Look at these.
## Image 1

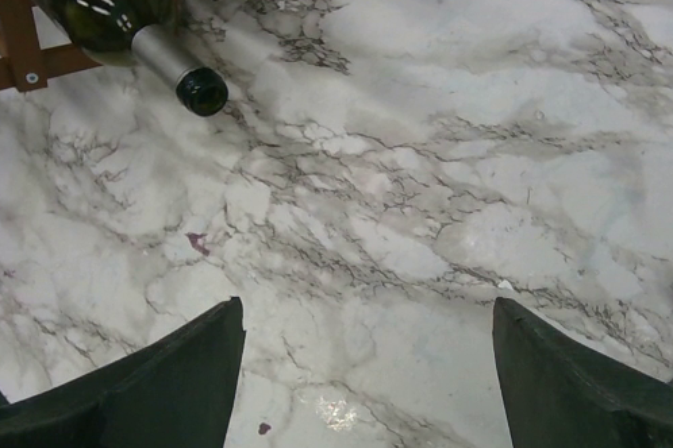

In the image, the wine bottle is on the left.
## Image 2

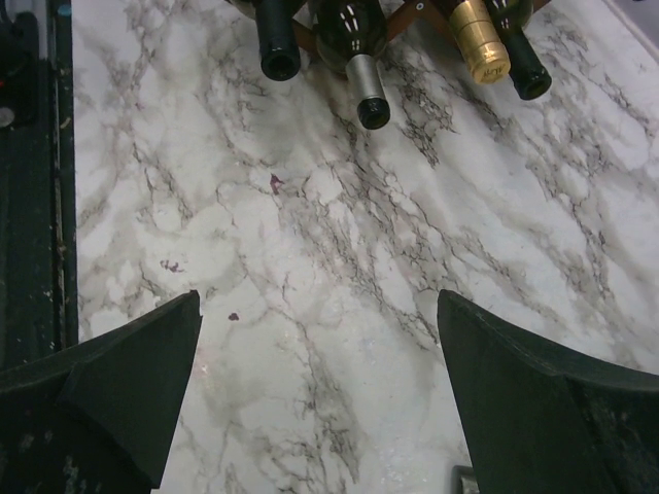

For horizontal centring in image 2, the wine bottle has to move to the left.
